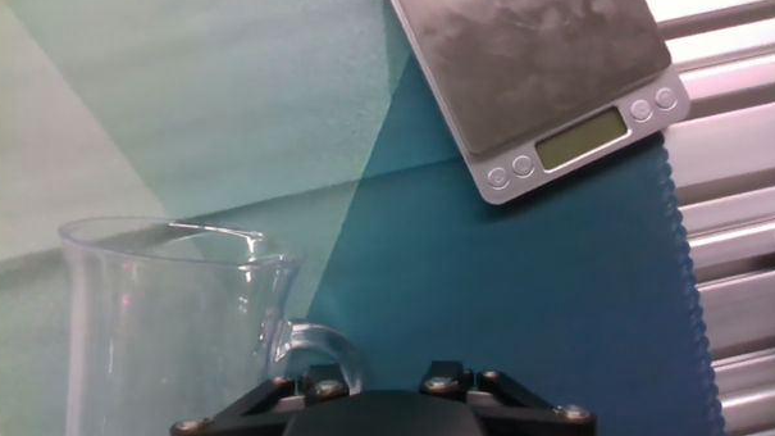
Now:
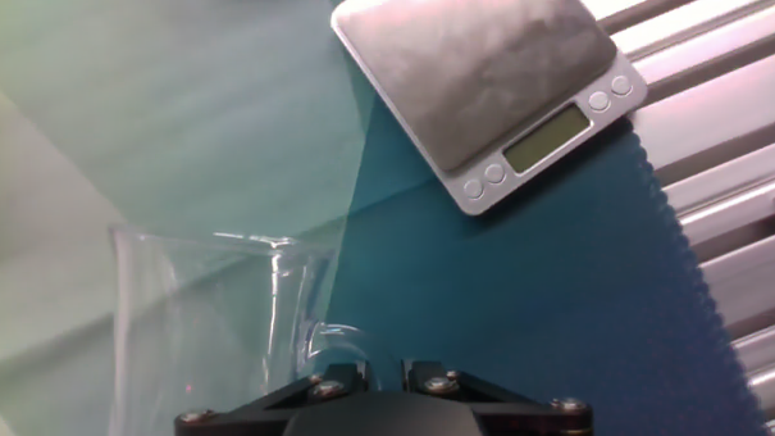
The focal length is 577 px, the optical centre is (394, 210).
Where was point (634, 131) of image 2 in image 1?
[665, 146]
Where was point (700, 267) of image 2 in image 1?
[698, 290]
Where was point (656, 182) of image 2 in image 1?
[675, 201]
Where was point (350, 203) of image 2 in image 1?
[364, 167]
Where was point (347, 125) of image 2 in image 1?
[375, 83]
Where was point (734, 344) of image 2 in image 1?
[714, 366]
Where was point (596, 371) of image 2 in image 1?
[581, 375]
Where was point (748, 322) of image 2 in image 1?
[729, 349]
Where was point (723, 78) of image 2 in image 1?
[757, 109]
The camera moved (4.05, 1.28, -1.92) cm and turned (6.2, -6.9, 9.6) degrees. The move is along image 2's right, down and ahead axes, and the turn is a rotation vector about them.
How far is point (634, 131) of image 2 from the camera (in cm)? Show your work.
Same point in image 1: (665, 146)
Lens distortion: small
Without the rotation = (665, 146) rotated by (-6.2, 6.9, -9.6) degrees = (741, 154)
Parallax in x = 741 - 634 = 107 px
Pixels from centre = 741 - 394 = 347 px
Depth = (focal length × move right - pixels from centre × move ahead) / parallax = (577 × 4.05 - 347 × (-1.92)) / 107 = (2336.85 - (-666.24)) / 107 = 3003.09 / 107 = 28.1 cm
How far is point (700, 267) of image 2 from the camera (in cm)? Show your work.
Same point in image 1: (698, 290)
Lens distortion: small
Without the rotation = (698, 290) rotated by (-6.2, 6.9, -9.6) degrees = (815, 300)
Parallax in x = 815 - 700 = 115 px
Pixels from centre = 815 - 394 = 421 px
Depth = (focal length × move right - pixels from centre × move ahead) / parallax = (577 × 4.05 - 421 × (-1.92)) / 115 = (2336.85 - (-808.32)) / 115 = 3145.17 / 115 = 27.3 cm
